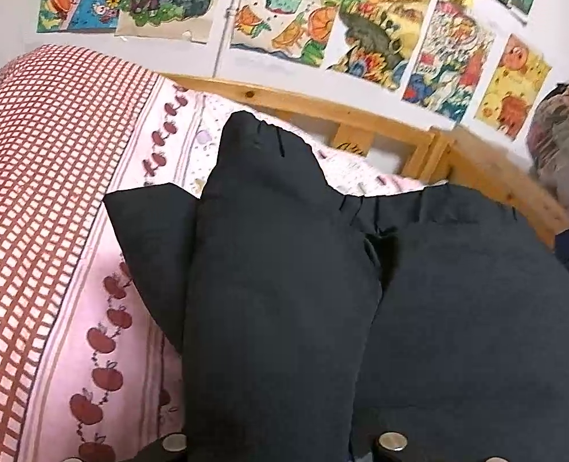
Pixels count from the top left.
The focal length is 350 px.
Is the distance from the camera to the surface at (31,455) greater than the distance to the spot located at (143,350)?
No.

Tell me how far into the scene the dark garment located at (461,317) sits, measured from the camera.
Roughly 142 millimeters.

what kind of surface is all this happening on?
a bed with patterned bedding

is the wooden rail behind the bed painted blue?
no, it's a light wood color

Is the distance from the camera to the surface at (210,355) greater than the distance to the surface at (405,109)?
No.

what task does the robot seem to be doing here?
It seems to be handling a piece of clothing, maybe to fold or lay it out.

